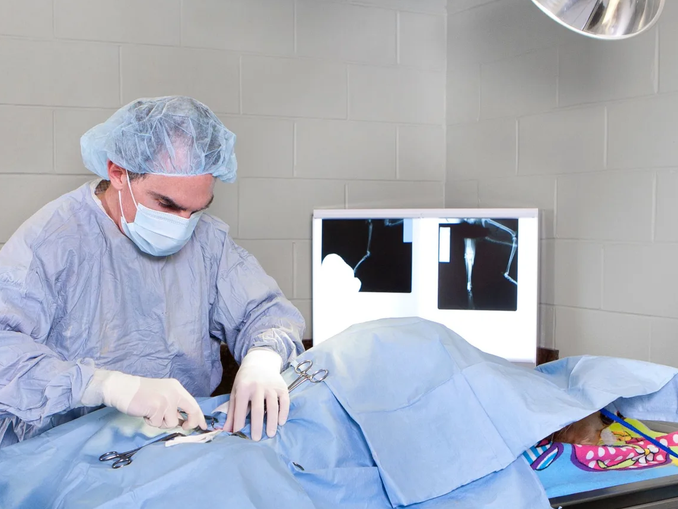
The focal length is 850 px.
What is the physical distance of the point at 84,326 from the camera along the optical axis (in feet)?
5.83

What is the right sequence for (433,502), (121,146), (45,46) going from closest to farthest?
(433,502), (121,146), (45,46)

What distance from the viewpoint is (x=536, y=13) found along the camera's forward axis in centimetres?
281

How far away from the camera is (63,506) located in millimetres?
1318

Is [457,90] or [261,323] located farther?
[457,90]

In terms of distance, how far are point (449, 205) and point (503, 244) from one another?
55 cm

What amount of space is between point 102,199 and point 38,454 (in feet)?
2.02

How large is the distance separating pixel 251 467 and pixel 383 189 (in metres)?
1.90

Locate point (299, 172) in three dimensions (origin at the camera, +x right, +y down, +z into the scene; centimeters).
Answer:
(-14, -28, 295)

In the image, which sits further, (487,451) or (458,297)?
(458,297)

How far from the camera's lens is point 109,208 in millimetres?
1854

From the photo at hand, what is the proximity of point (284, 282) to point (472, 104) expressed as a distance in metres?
0.94

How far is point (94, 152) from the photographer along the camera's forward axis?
1.84 metres

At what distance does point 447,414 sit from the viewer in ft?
5.07

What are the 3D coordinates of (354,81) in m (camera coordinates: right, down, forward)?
(0.05, -0.62, 3.04)

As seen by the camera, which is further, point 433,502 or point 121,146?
point 121,146

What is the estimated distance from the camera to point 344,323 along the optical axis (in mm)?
2870

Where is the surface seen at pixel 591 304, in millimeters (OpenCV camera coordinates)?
(776, 154, 2631)

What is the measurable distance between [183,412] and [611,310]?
151 cm

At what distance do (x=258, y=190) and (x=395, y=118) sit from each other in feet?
2.00

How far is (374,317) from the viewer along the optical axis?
2845 millimetres

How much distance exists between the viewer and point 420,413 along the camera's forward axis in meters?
1.55

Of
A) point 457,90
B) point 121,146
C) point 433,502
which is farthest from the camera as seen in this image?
point 457,90
